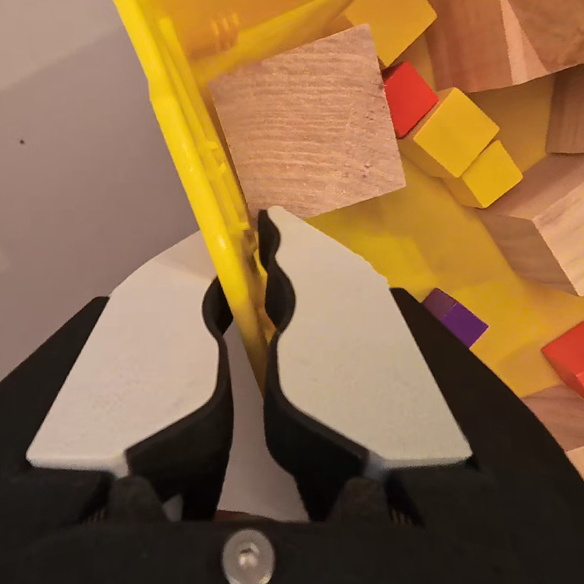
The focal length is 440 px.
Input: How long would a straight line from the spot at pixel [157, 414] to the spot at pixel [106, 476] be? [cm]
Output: 1.1
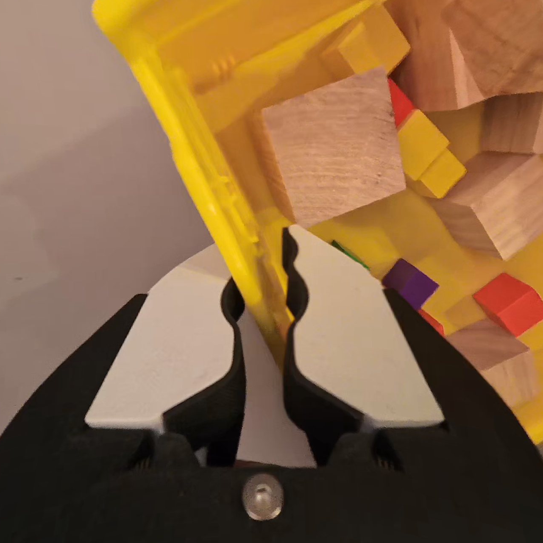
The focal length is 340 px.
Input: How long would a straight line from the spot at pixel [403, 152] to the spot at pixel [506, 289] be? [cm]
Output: 12.0
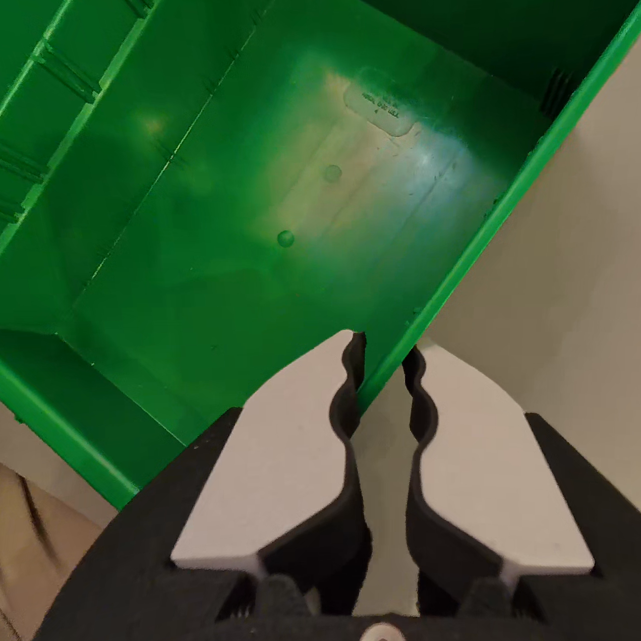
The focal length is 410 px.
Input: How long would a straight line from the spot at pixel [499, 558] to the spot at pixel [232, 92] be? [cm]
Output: 26.3
